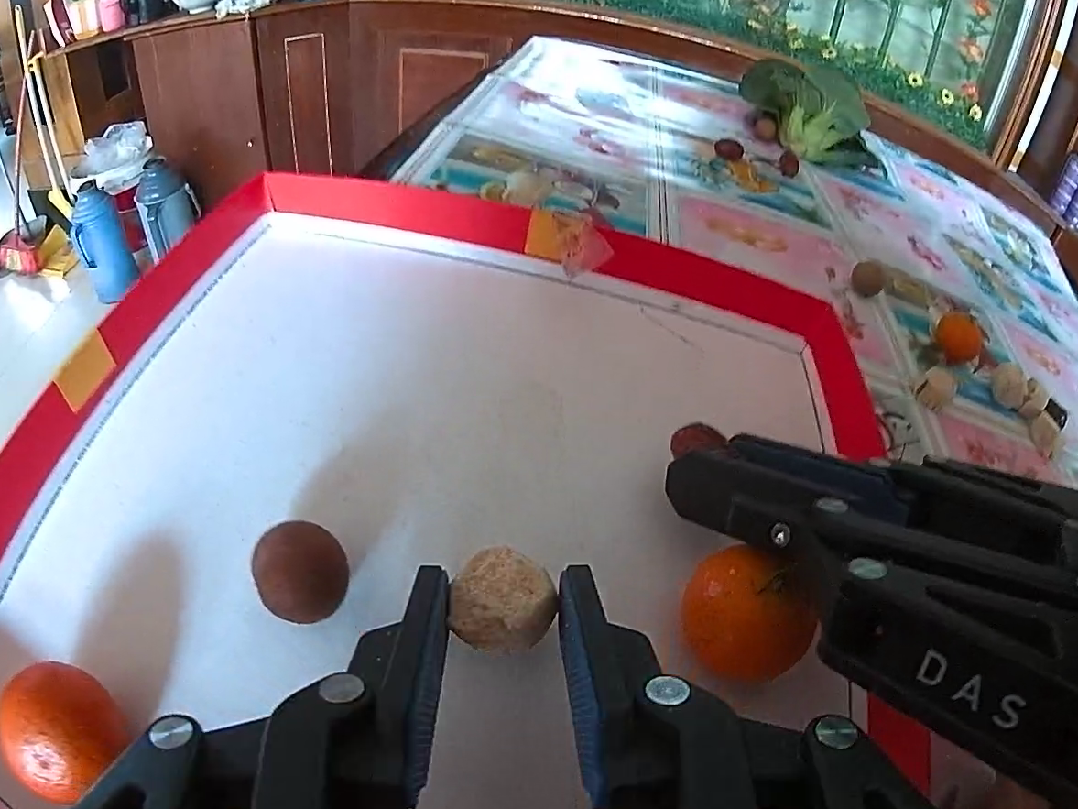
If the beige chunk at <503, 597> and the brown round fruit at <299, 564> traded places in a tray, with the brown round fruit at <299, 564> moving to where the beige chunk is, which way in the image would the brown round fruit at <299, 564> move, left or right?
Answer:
right
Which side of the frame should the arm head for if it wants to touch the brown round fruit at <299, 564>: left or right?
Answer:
left
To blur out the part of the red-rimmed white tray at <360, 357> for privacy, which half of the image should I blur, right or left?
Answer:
left
